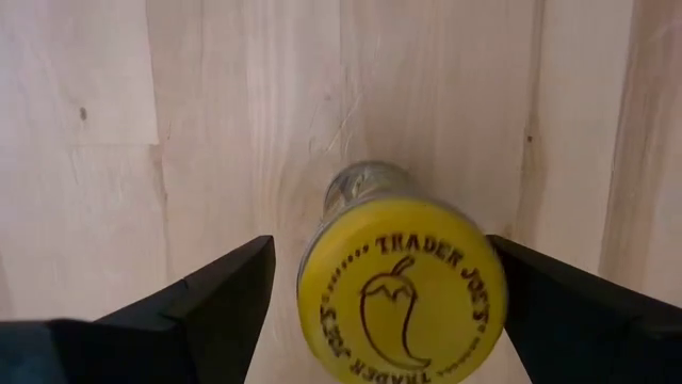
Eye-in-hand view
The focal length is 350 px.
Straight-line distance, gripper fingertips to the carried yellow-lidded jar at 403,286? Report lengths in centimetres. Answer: 3.6 centimetres in a straight line.
